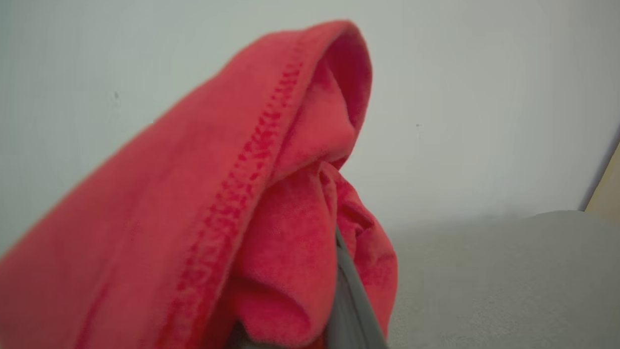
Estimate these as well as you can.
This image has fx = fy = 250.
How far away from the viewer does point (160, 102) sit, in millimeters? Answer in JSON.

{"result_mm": 388}

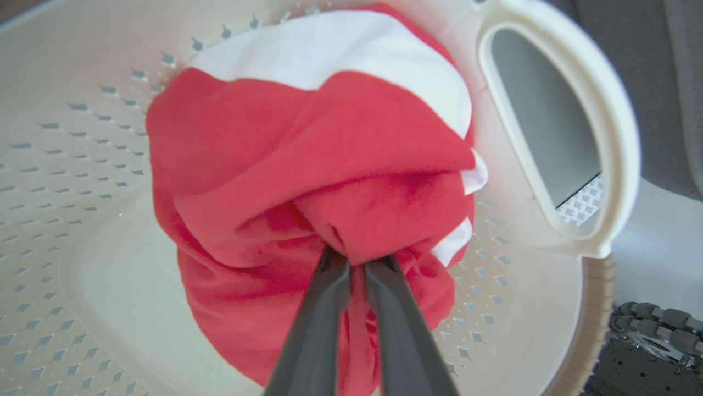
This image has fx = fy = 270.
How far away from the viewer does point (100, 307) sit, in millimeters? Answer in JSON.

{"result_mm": 176}

